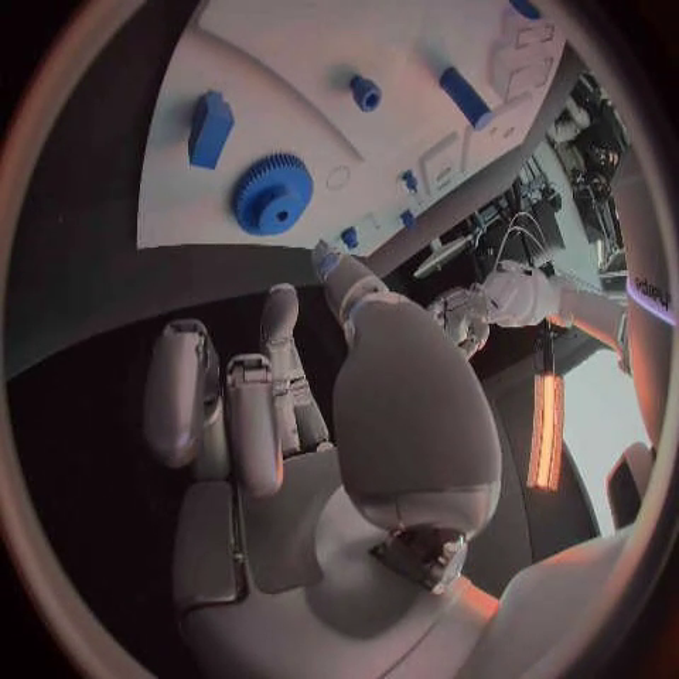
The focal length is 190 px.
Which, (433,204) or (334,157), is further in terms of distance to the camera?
(433,204)

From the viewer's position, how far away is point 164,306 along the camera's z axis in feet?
0.513

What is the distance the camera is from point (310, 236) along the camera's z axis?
21.6 centimetres

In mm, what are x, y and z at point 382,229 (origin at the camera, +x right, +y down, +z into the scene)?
(83, -154, 305)

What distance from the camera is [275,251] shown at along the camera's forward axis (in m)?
0.205

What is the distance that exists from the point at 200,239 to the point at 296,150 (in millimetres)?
91

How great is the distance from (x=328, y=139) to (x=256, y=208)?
2.52 inches

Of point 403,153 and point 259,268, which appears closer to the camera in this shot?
point 403,153

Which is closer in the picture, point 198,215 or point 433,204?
point 198,215

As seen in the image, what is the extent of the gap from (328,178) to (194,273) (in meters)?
0.145

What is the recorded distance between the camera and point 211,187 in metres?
0.091

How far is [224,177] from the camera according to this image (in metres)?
0.091

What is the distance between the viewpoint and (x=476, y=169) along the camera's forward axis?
221mm

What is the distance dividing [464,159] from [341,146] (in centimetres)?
20.2

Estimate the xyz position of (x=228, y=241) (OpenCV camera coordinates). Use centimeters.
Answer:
(-9.3, -7.0, 14.3)

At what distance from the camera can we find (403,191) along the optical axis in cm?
21.7

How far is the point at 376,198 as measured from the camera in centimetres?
20.7

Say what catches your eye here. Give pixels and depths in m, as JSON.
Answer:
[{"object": "gear", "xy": [272, 193], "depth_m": 0.106}]
